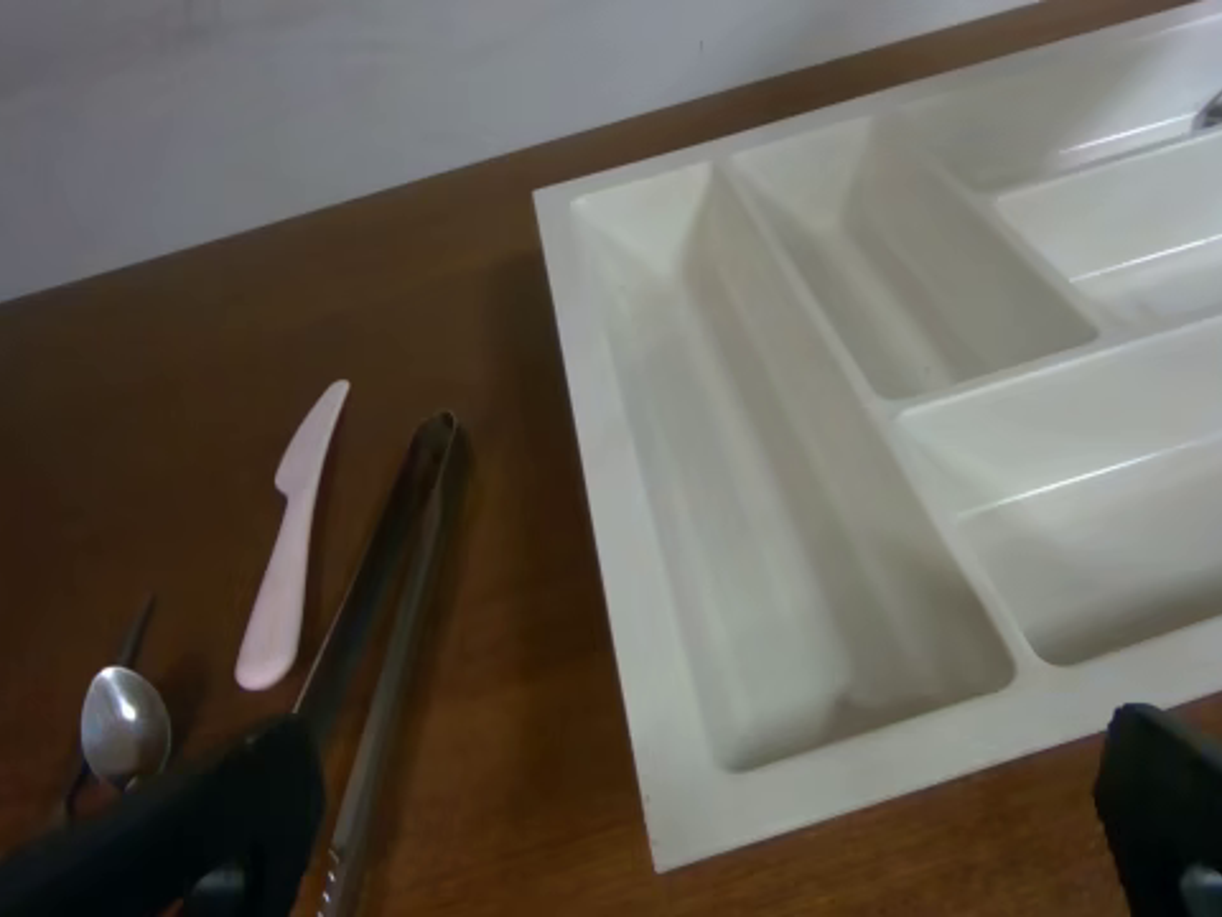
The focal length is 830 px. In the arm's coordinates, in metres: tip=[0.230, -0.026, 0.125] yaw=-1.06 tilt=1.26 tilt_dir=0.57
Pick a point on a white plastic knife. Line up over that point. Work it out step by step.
White plastic knife: pixel (268, 648)
Where the gripper would land: below the image
Offset right in the image ≈ -0.186 m
Offset up in the image ≈ 0.117 m
Image right, in the arm's axes = (cos(yaw), sin(yaw)) = (cos(-1.06), sin(-1.06)) = (0.489, -0.872)
Image up, in the arm's axes = (-sin(yaw), cos(yaw)) = (0.872, 0.489)
Move = offset right × image right + offset up × image up = -0.186 × (0.489, -0.872) + 0.117 × (0.872, 0.489) = (0.011, 0.219) m
New position = tip + move = (0.230, -0.026) + (0.011, 0.219) = (0.241, 0.193) m
Length of the move = √(0.011² + 0.219²) = 0.219 m
Lined up to begin with (within 0.02 m)? 0.219 ≥ 0.02, so no
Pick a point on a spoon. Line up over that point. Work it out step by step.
Spoon: pixel (120, 714)
Where the gripper would land: below the image
Offset right in the image ≈ -0.212 m
Offset up in the image ≈ 0.083 m
Image right, in the arm's axes = (cos(yaw), sin(yaw)) = (cos(-1.06), sin(-1.06)) = (0.489, -0.872)
Image up, in the arm's axes = (-sin(yaw), cos(yaw)) = (0.872, 0.489)
Move = offset right × image right + offset up × image up = -0.212 × (0.489, -0.872) + 0.083 × (0.872, 0.489) = (-0.031, 0.225) m
New position = tip + move = (0.230, -0.026) + (-0.031, 0.225) = (0.199, 0.199) m
Length of the move = √((-0.031)² + 0.225²) = 0.227 m
Lined up to begin with (within 0.02 m)? 0.227 ≥ 0.02, so no
